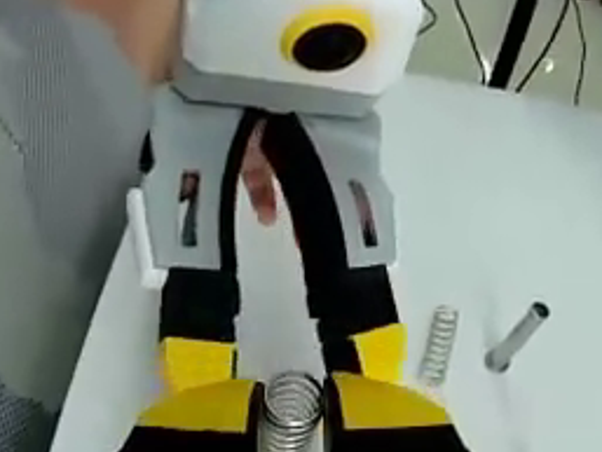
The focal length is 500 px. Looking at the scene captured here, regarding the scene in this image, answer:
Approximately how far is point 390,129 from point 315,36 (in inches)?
12.98

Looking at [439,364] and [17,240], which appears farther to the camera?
[439,364]

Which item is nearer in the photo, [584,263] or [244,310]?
[244,310]

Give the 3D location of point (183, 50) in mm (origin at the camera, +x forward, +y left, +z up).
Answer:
(146, 37, 55)

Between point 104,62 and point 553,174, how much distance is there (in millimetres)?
417

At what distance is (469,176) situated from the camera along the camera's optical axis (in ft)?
1.373

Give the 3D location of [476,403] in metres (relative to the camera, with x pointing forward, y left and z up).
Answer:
(0.266, -0.103, -0.106)

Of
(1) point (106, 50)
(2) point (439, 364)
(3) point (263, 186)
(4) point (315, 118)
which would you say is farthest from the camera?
(1) point (106, 50)

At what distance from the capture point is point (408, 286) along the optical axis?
32.4cm

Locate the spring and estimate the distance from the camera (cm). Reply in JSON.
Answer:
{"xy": [291, 429], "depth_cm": 12.1}

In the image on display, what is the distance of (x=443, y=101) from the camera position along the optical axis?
1.664ft

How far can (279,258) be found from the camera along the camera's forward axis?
0.326 meters

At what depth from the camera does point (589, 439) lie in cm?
25.0

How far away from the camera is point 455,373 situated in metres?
0.279

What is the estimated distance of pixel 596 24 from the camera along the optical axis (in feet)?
11.654

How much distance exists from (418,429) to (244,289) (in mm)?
225

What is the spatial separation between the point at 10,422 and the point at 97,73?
9.66 inches

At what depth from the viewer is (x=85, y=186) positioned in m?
0.312
